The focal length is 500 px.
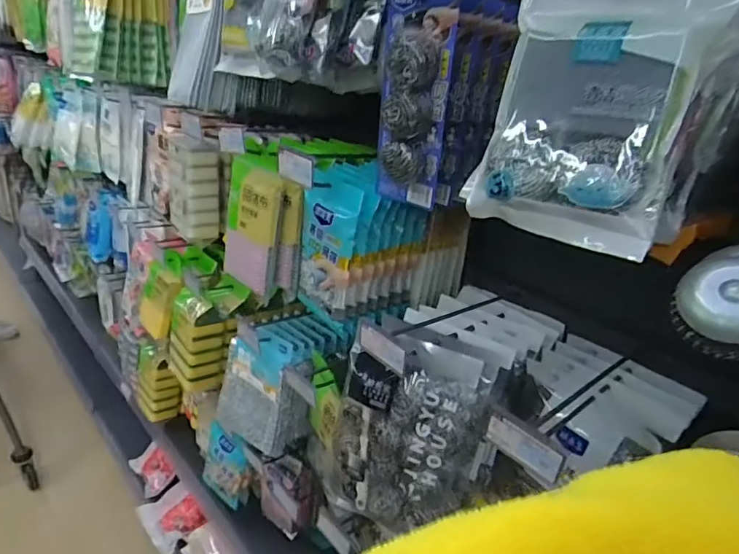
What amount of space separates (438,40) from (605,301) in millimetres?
440

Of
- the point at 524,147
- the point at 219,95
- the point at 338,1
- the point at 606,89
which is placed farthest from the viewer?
the point at 219,95

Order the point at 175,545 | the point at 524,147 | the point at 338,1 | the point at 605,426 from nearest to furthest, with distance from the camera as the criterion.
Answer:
the point at 524,147 → the point at 338,1 → the point at 605,426 → the point at 175,545

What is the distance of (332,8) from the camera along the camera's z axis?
0.56m

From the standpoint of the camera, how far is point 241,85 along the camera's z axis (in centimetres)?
86.6

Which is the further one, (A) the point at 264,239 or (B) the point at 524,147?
(A) the point at 264,239

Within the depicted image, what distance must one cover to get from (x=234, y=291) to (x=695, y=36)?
0.90 meters

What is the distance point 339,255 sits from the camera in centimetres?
69.3

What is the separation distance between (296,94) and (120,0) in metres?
0.57

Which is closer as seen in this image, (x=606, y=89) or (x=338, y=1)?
(x=606, y=89)

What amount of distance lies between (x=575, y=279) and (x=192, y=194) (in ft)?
2.42

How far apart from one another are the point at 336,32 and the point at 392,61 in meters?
0.08

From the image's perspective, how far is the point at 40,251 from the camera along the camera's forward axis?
90.03 inches

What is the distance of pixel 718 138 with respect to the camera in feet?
1.46

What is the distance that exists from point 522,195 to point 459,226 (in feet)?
1.41

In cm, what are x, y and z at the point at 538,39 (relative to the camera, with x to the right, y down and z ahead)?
(13.0, -18.3, 39.4)

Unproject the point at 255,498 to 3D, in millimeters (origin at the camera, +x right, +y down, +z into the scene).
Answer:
(-258, 499, 1098)

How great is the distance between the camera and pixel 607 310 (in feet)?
2.43

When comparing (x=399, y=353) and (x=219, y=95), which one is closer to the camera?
(x=399, y=353)

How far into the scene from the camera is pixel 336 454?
2.337ft

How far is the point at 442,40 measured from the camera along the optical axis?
53.4cm

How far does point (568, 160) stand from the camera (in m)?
0.37

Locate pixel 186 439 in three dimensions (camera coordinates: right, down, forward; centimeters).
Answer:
(-48.1, 42.8, 128.2)
